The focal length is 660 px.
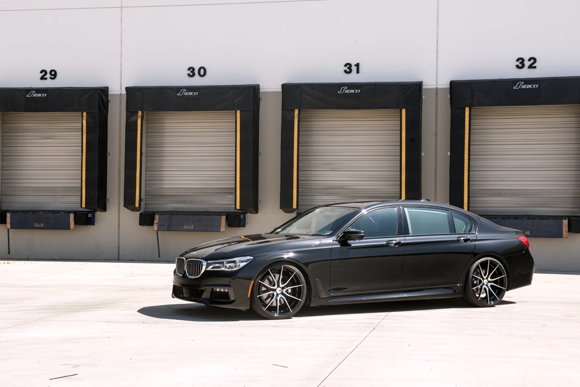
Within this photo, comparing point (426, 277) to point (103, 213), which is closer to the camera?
point (426, 277)

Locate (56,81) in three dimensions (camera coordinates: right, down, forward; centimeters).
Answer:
(-594, -284, 1681)

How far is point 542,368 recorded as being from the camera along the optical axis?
5395 millimetres

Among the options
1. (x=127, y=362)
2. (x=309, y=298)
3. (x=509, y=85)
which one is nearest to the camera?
(x=127, y=362)

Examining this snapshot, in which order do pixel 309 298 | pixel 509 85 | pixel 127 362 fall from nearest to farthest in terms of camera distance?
pixel 127 362, pixel 309 298, pixel 509 85

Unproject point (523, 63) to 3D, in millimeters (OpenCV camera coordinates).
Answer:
(5328, -2965, 15125)

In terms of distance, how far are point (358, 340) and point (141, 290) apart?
508 cm

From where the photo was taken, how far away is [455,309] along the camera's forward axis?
8461mm

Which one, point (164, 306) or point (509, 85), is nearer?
point (164, 306)

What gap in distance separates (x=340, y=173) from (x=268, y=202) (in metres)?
1.87

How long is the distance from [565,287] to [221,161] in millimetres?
8249

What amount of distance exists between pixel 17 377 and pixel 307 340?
2.65m

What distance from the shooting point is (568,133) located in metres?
14.9

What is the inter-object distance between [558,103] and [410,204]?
764 centimetres

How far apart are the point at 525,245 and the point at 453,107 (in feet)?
21.7

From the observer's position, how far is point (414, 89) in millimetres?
15039

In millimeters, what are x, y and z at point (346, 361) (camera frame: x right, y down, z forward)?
(475, 1413, 5574)

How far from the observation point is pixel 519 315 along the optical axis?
810cm

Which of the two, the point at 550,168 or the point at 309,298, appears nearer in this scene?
the point at 309,298

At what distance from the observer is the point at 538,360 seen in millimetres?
5707

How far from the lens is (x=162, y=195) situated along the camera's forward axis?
53.8ft

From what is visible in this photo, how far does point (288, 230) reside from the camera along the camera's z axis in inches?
343

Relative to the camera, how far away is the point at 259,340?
252 inches
